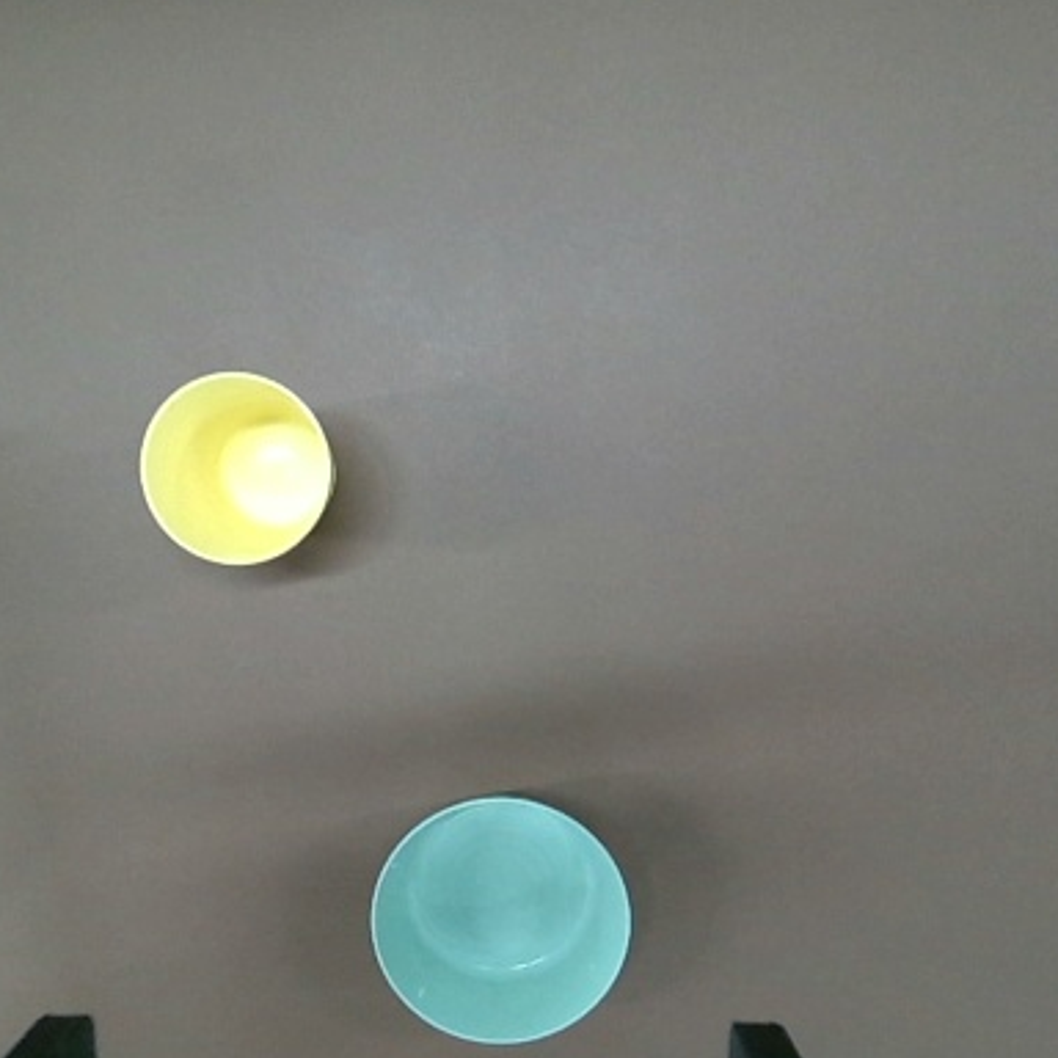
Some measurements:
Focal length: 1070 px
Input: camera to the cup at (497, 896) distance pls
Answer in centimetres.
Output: 53.9 centimetres
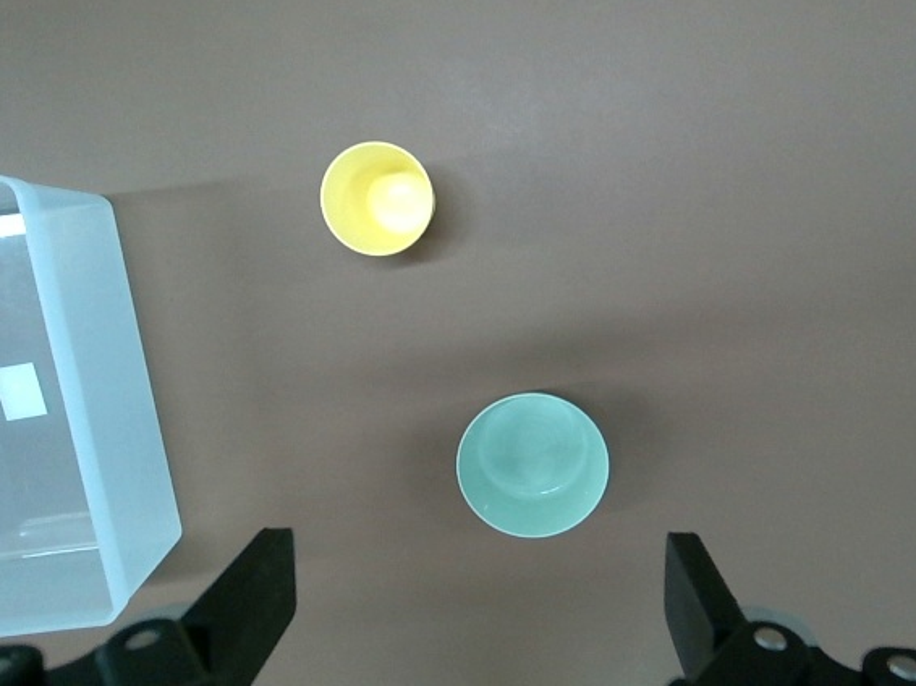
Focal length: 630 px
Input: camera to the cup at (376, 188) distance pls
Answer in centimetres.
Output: 48.5 centimetres
